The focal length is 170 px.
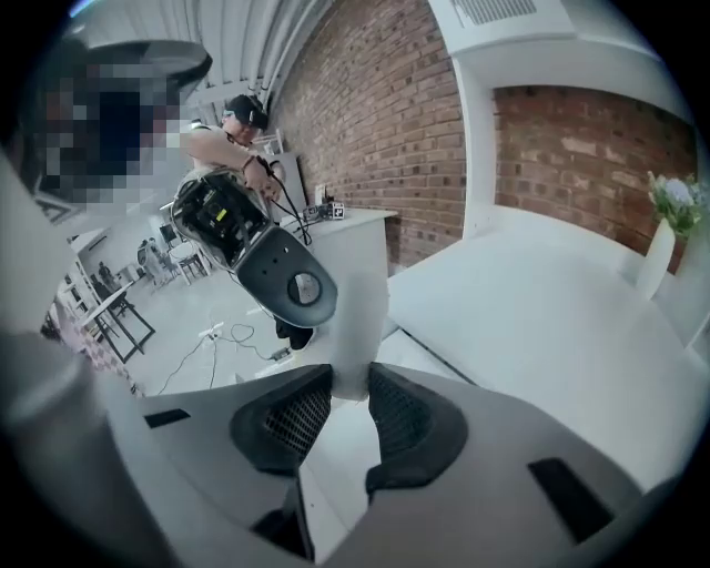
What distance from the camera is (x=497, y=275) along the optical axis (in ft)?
0.927

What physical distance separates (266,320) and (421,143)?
160.9cm

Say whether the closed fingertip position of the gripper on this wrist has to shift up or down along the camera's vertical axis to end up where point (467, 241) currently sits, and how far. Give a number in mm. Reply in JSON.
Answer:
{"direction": "up", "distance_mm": 157}

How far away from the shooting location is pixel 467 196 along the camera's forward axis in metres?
0.360

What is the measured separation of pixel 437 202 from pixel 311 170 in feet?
5.128

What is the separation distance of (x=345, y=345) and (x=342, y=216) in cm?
91.3

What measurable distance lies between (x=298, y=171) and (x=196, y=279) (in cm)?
253.0

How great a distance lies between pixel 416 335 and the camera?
0.216m

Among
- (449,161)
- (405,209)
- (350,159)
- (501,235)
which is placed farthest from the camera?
(350,159)

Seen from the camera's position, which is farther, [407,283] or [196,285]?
[196,285]

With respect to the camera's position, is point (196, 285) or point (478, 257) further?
point (196, 285)

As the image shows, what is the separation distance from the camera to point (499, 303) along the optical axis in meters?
0.226

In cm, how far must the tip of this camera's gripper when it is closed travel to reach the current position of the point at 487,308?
25.3

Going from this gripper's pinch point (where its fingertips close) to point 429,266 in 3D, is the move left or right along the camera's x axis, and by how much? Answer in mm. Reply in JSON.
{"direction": "right", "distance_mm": 180}

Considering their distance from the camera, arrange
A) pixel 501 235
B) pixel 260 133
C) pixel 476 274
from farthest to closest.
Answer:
pixel 260 133 → pixel 501 235 → pixel 476 274

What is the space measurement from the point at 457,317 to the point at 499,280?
153mm

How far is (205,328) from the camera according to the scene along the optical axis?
1215 mm

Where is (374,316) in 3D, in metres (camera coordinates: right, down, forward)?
(0.013, 0.024, 0.101)

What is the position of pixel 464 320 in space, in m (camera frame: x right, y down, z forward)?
(0.167, 0.063, 0.219)

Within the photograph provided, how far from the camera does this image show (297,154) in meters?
1.805

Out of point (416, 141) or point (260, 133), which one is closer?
point (416, 141)

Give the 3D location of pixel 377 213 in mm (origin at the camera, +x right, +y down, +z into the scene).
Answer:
(153, -392, 973)

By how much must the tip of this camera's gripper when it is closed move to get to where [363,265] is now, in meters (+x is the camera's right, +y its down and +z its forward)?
(0.070, -0.125, 0.872)

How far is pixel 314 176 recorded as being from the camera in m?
1.686

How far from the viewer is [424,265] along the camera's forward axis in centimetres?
35.9

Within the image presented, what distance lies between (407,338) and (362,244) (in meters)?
0.678

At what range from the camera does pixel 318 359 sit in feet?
3.147
